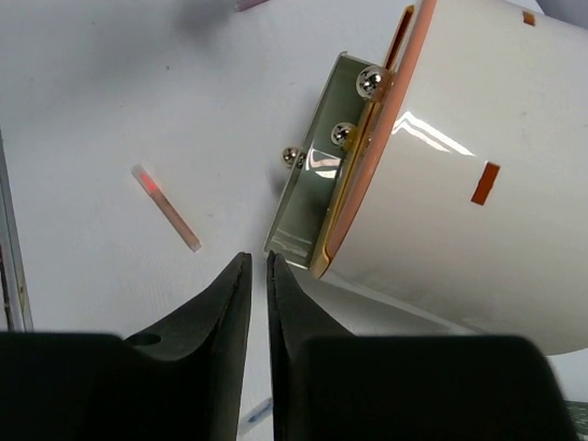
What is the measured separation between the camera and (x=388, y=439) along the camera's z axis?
30 millimetres

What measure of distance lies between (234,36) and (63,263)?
340 millimetres

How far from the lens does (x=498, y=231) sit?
23.0 centimetres

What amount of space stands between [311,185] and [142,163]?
215 millimetres

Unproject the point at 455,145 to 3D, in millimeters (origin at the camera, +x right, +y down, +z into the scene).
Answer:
(85, -40, 224)

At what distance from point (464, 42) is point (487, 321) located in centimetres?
17.1

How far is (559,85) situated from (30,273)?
485 mm

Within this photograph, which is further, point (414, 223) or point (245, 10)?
point (245, 10)

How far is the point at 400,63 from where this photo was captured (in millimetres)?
237

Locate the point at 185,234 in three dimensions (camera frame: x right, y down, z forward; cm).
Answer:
(-11.7, 1.5, 44.9)

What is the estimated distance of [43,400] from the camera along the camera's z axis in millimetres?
30

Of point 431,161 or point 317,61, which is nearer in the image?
point 431,161

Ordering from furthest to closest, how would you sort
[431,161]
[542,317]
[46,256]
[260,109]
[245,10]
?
[245,10], [260,109], [46,256], [542,317], [431,161]

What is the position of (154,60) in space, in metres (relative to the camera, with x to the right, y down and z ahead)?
(-0.173, -0.198, 0.514)

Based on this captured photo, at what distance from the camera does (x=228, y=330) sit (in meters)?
0.10

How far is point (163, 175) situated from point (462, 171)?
34.2 cm

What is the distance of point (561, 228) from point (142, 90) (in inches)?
17.91

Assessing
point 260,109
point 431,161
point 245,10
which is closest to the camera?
point 431,161

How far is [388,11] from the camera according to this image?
1.813 ft

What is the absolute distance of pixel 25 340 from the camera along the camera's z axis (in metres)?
0.03

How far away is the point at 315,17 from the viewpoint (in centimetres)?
54.4

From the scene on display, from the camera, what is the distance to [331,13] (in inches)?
21.54

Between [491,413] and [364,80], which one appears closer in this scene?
[491,413]
